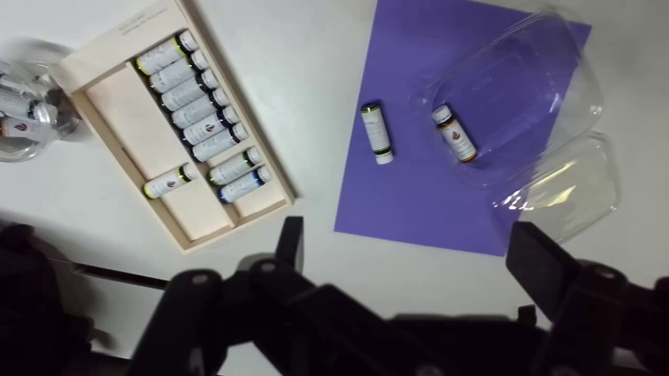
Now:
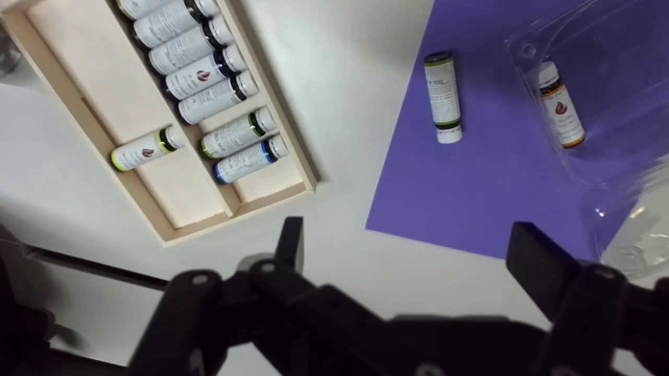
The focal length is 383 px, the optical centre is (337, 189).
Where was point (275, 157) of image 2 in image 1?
[263, 182]
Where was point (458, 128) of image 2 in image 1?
[389, 153]
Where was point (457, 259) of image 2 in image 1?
[404, 250]
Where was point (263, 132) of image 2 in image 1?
[253, 164]
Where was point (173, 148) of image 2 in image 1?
[189, 179]
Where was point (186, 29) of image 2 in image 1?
[197, 97]
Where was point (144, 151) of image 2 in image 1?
[168, 183]
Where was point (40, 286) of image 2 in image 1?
[83, 297]
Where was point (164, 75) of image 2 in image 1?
[182, 129]
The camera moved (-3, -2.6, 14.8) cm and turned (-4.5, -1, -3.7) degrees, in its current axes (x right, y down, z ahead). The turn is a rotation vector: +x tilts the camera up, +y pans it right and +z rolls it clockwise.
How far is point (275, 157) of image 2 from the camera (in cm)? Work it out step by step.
Same point in image 1: (263, 182)
Lens distortion: small
With the camera's turn undone = (263, 182) rotated by (4.5, 1, 3.7) degrees = (271, 147)
Parallax in y = 147 - 157 = -10 px
Pixels from centre = 147 - 189 = -42 px
Depth = (focal length * move down - pixels from centre * move ahead) / parallax = (383 * (-2.6) - (-42) * 14.8) / (-10) = (-995.8 - (-621.6)) / (-10) = -374.2 / (-10) = 37.4 cm
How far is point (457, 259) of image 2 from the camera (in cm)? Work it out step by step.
Same point in image 1: (404, 250)
Lens distortion: small
With the camera's turn undone = (404, 250) rotated by (4.5, 1, 3.7) degrees = (407, 224)
Parallax in x = 407 - 457 = -50 px
Pixels from centre = 407 - 337 = 70 px
Depth = (focal length * move right - pixels from centre * move ahead) / parallax = (383 * (-3) - 70 * 14.8) / (-50) = (-1149 - 1036) / (-50) = -2185 / (-50) = 43.7 cm
